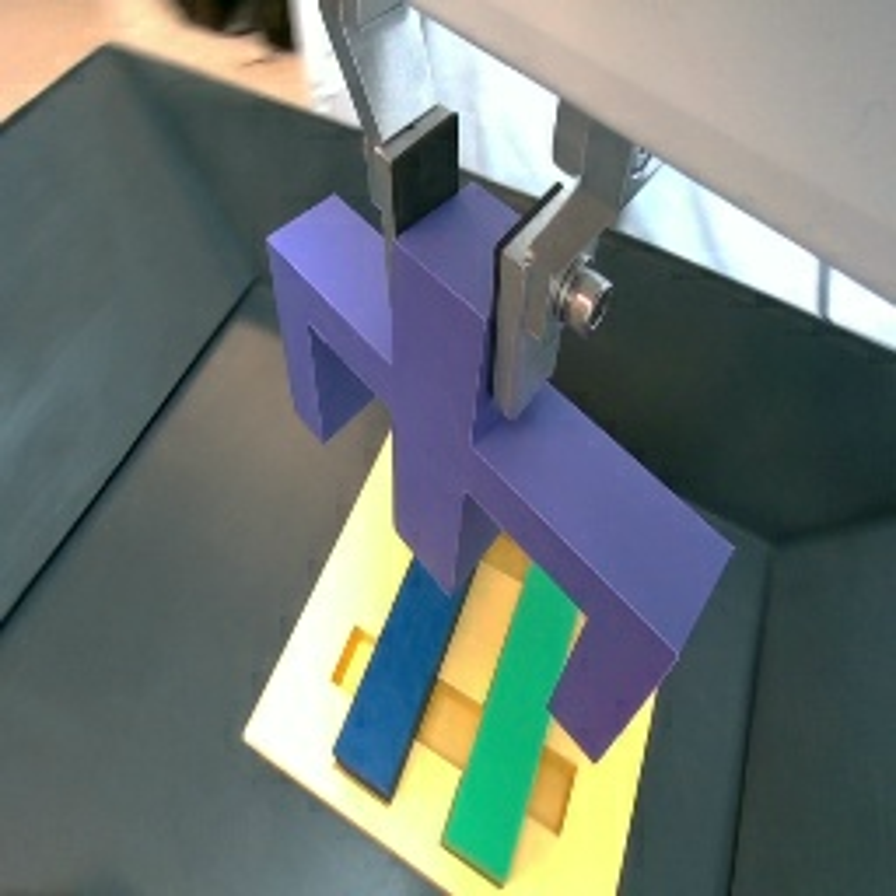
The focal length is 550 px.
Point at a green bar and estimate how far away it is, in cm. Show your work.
Location: (519, 719)
Endpoints: (485, 716), (543, 731)
Span in pixels = sqrt((543 - 485)^2 + (731 - 716)^2) = 60 px
True span: about 3.4 cm
Distance from the camera = focal length * true span / span in pixels = 550 * 3.4 / 60 = 31.2 cm
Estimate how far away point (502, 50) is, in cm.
8.2
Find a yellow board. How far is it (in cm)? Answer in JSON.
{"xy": [334, 687], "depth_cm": 35.5}
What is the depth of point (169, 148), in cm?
53.3
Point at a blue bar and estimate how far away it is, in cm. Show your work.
Location: (407, 666)
Endpoints: (368, 667), (427, 688)
Span in pixels = sqrt((427 - 368)^2 + (688 - 667)^2) = 63 px
True span: about 3.7 cm
Distance from the camera = focal length * true span / span in pixels = 550 * 3.7 / 63 = 32.3 cm
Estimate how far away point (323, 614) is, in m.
0.375
